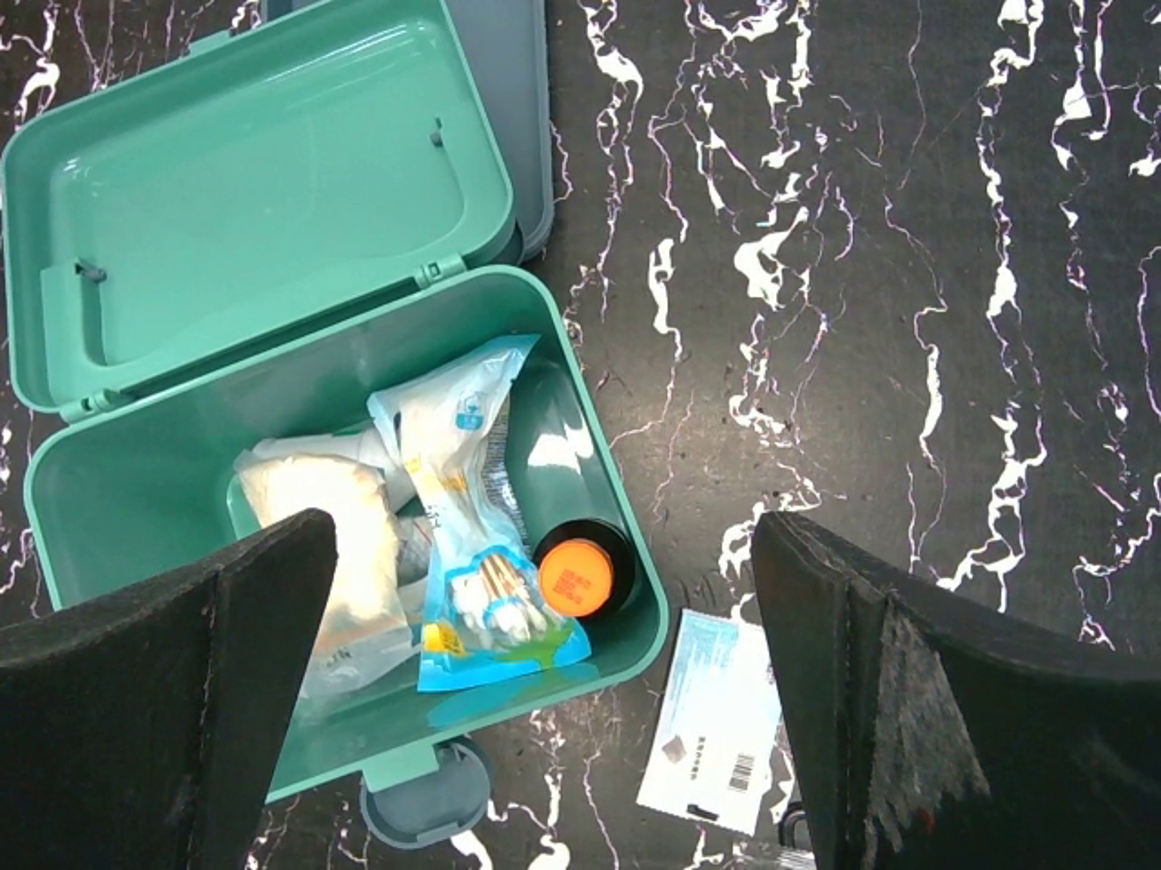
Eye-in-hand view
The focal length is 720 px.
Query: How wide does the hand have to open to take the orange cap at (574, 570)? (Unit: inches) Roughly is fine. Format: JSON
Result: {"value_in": 1}
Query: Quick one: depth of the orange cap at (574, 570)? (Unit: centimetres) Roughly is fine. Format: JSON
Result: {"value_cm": 27}
